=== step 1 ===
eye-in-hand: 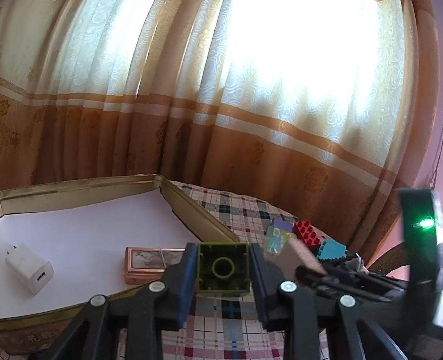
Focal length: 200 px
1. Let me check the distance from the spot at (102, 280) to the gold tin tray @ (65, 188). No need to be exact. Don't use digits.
Fifteen centimetres.
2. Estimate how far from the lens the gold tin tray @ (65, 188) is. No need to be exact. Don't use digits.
Twenty-two centimetres.
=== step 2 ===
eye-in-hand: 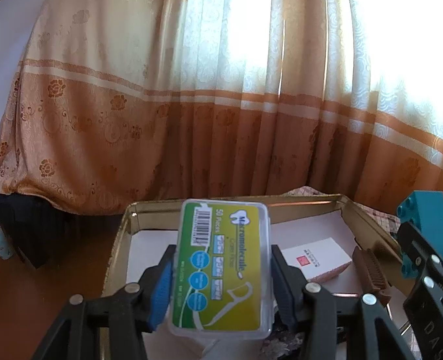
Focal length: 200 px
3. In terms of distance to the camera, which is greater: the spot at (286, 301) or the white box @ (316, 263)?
The white box @ (316, 263).
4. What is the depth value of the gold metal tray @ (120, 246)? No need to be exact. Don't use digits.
Fifteen centimetres.
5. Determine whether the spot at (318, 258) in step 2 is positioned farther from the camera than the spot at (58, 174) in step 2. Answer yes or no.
No.
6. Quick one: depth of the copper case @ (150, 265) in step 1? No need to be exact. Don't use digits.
Eighteen centimetres.
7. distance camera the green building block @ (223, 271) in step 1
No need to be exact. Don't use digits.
Ten centimetres.
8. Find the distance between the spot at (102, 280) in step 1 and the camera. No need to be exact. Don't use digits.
Sixteen centimetres.
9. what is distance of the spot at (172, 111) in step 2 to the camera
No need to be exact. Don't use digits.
One hundred six centimetres.
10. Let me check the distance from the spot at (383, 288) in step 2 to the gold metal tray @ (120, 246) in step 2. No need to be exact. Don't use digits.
Twenty-four centimetres.
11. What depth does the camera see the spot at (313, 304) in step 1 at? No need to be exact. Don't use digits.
Six centimetres.
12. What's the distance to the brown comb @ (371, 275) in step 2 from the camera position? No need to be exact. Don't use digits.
Thirteen centimetres.
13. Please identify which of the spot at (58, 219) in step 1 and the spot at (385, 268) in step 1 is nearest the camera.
The spot at (58, 219) in step 1.
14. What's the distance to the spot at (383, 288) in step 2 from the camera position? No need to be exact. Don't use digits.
Eleven centimetres.
